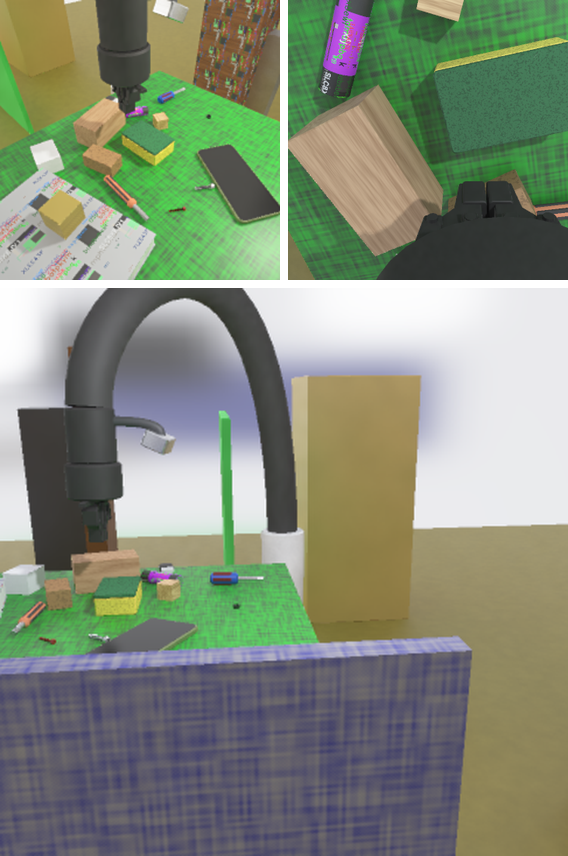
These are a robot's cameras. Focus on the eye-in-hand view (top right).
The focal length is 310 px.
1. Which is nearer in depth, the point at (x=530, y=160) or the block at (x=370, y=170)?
From the camera's viewpoint, the closer of the point at (x=530, y=160) and the block at (x=370, y=170) is the block at (x=370, y=170).
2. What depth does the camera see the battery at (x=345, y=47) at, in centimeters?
The battery at (x=345, y=47) is at a depth of 20cm.
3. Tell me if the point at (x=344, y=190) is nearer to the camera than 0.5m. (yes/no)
Yes
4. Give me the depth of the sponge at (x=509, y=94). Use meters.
Relative to the camera, the sponge at (x=509, y=94) sits at a depth of 0.19m.
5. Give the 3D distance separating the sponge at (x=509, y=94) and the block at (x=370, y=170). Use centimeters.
The vector from the sponge at (x=509, y=94) to the block at (x=370, y=170) has a length of 10cm.
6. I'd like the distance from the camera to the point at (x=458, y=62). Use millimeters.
In camera coordinates, the point at (x=458, y=62) has a depth of 202mm.
